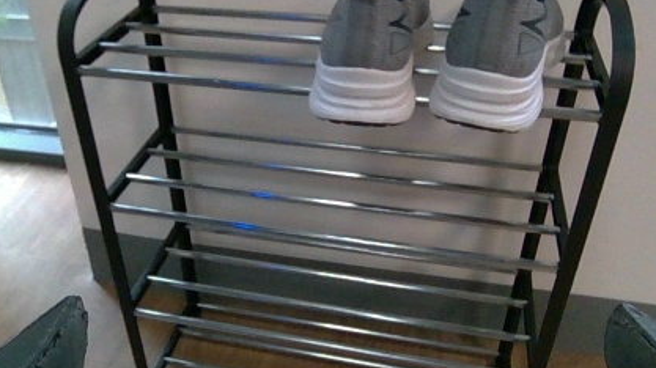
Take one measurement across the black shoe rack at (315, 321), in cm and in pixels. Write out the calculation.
True size ~ 47.8 cm
Edges: (96, 210), (587, 233)
Size in pixels = sqrt((587 - 96)**2 + (233 - 210)**2) = 492 px
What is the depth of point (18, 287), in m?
1.06
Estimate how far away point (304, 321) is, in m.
0.93
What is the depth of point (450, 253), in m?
0.68
